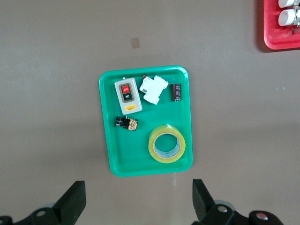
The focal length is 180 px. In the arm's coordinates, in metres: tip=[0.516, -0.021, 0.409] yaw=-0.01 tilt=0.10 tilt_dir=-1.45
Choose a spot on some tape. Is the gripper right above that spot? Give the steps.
Tape: at (166, 143)
Going straight down, the gripper lands at: (146, 109)
Offset right in the image ≈ 0.065 m
Offset up in the image ≈ -0.112 m
Image right, in the arm's axes = (cos(yaw), sin(yaw)) = (cos(-0.01), sin(-0.01)) = (1.000, -0.010)
Image up, in the arm's axes = (-sin(yaw), cos(yaw)) = (0.010, 1.000)
Move = offset right · image right + offset up · image up = 0.065 · (1.000, -0.010) + (-0.112) · (0.010, 1.000) = (0.064, -0.113) m
New position = tip + move = (0.516, -0.021) + (0.064, -0.113) = (0.580, -0.134) m
Distance to move = √(0.064² + (-0.113)²) = 0.130 m
Lined up (within 0.02 m)? 0.130 ≥ 0.02, so no
